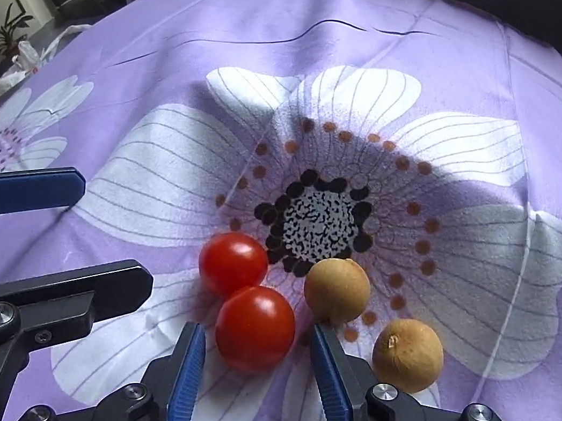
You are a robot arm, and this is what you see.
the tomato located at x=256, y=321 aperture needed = 2.7 cm
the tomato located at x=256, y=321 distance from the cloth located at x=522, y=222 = 11.3 cm
